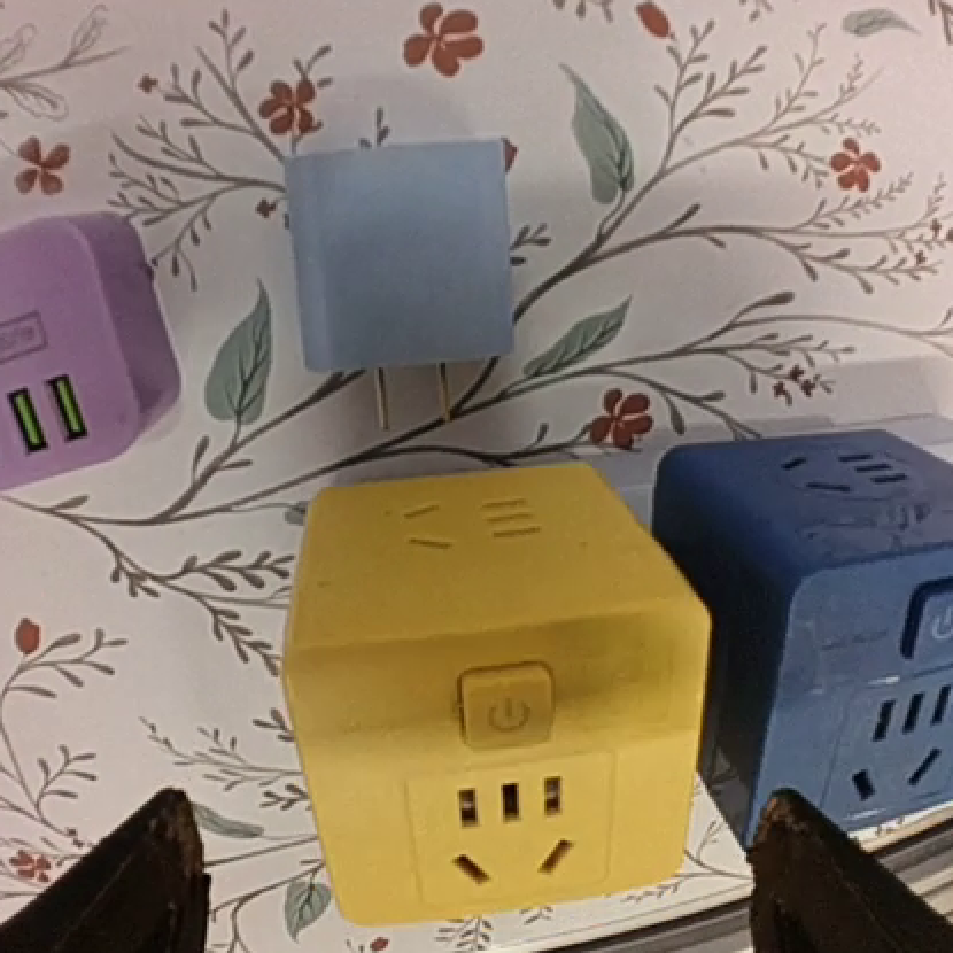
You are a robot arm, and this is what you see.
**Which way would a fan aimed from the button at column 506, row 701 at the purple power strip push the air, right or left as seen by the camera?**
Left

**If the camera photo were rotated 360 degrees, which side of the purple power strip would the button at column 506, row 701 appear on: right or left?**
Right

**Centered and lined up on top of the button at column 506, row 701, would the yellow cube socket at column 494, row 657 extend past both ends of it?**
Yes

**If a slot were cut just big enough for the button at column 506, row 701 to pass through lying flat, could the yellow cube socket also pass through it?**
No

